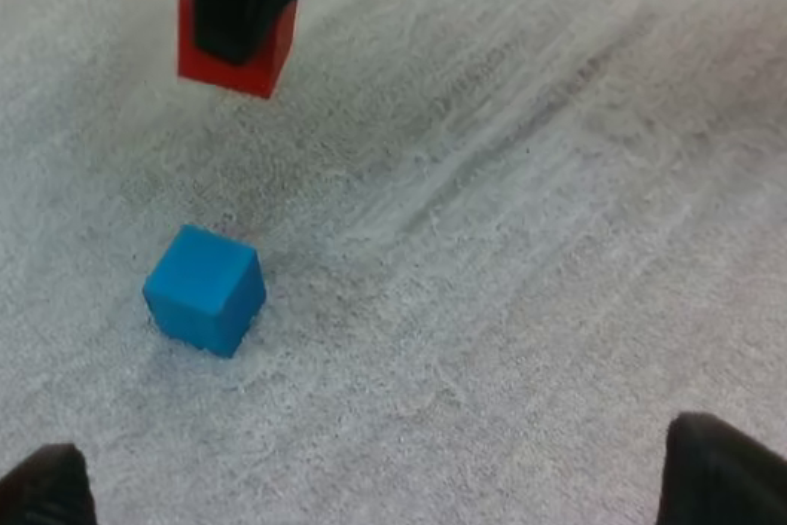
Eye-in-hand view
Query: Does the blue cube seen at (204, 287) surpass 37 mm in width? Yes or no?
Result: Yes.
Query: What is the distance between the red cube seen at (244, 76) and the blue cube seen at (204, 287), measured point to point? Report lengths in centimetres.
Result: 10.4 cm.
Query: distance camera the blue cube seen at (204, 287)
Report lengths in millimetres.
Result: 408 mm.
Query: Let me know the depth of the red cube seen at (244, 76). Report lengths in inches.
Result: 14.0 in.
